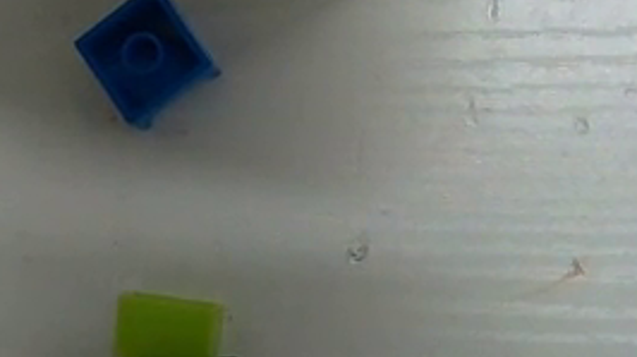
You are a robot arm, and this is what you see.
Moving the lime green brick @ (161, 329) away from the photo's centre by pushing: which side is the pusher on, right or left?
right
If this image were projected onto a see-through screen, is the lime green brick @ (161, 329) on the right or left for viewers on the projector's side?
left
